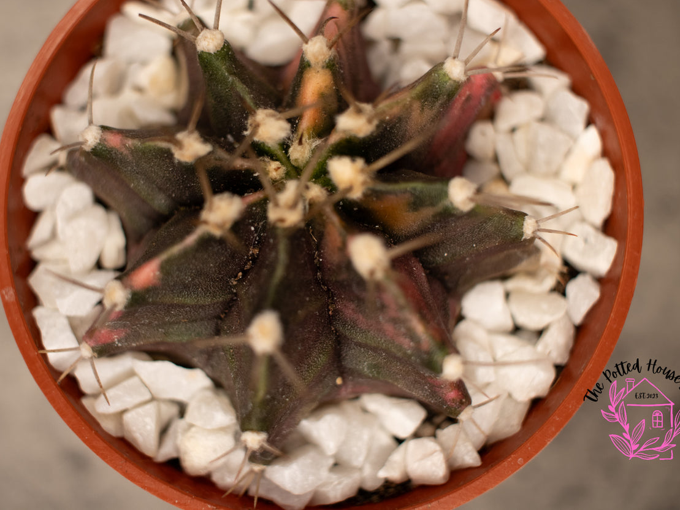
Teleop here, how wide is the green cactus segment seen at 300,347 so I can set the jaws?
1.1 cm.
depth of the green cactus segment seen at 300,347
8.6 cm.
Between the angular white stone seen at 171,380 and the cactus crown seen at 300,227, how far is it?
3.3 cm.
